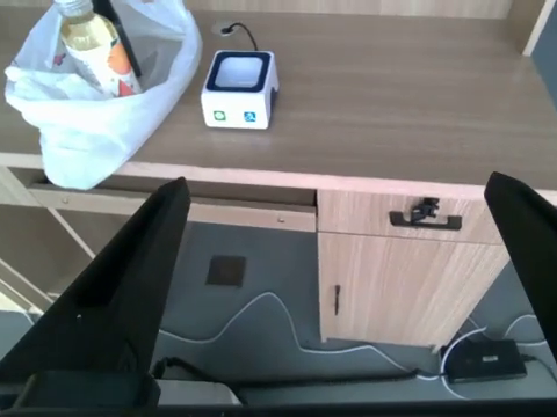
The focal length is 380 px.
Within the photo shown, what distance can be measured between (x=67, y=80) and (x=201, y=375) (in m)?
0.770

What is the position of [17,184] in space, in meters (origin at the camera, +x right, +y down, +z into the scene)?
(-0.439, -0.041, 0.661)

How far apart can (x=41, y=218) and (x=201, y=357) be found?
1.786ft

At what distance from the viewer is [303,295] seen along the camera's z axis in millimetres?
1060

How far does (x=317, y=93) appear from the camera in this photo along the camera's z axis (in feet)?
1.974

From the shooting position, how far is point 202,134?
0.557 meters

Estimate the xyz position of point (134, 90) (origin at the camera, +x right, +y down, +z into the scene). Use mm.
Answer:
(-212, -174, 565)

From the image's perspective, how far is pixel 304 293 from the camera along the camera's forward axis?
1.064 metres

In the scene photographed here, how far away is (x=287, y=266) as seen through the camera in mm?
1113

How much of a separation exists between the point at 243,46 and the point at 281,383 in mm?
814

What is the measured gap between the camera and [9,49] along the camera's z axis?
29.14 inches

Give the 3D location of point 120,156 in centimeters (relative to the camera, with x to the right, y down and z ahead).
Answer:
(-21.0, -6.9, 51.2)

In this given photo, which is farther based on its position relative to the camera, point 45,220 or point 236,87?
point 45,220

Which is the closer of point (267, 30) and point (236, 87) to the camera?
point (236, 87)

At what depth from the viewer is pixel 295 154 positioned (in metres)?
0.521

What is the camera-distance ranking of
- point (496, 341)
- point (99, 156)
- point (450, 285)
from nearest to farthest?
point (99, 156), point (450, 285), point (496, 341)

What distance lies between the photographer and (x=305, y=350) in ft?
3.222

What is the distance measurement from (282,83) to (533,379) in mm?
1011

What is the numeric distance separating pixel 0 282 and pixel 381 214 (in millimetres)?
997

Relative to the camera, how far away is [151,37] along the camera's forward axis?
672 mm

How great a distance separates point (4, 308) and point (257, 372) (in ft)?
2.489

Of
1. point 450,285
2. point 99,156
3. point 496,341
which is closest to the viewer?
point 99,156
